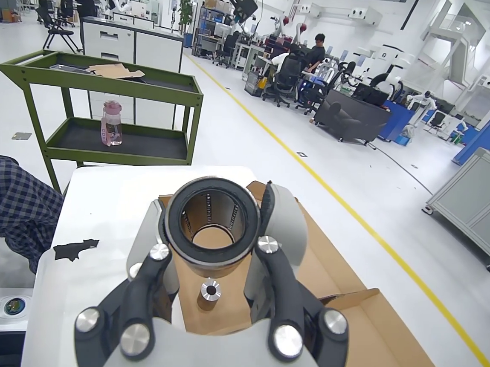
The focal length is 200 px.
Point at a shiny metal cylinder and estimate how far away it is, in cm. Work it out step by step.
Position in the image: (209, 295)
Opposite edges: (200, 290), (218, 299)
Size in pixels = √((218 - 200)² + (299 - 290)²) = 20 px
Actual size ≈ 3.7 cm
Distance from the camera = focal length × actual size / size in pixels = 200 × 3.7 / 20 = 37.0 cm
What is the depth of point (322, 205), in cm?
166.1
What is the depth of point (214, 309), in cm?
38.7
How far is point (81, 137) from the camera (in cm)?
101.0
